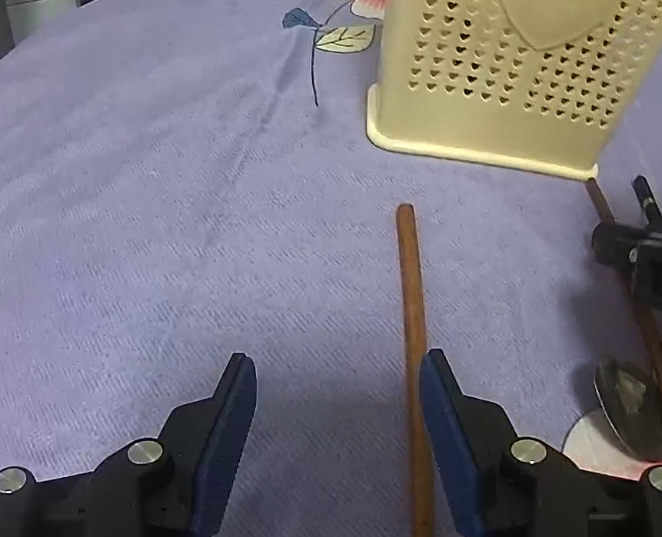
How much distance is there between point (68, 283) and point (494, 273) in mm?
173

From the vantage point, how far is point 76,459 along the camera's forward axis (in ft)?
0.413

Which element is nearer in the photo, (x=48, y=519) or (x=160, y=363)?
(x=48, y=519)

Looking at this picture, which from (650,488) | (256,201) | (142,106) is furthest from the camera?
(142,106)

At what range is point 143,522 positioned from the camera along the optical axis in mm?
63

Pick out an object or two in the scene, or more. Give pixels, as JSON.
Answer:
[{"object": "brown chopstick", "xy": [414, 381]}]

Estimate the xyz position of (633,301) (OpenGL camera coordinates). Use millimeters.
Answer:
(137, -17, -183)

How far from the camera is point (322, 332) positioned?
0.540ft

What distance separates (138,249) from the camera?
0.179 meters

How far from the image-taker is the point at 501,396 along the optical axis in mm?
154

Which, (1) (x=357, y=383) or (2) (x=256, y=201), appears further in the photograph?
(2) (x=256, y=201)

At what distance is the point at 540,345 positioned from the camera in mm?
168

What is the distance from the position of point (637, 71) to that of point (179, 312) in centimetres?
22.8

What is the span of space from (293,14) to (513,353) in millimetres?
286

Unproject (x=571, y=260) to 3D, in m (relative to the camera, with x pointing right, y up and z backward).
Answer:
(0.110, 0.003, -0.196)

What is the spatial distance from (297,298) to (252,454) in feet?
0.198

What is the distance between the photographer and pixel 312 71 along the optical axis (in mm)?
267

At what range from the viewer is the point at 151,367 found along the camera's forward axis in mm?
150
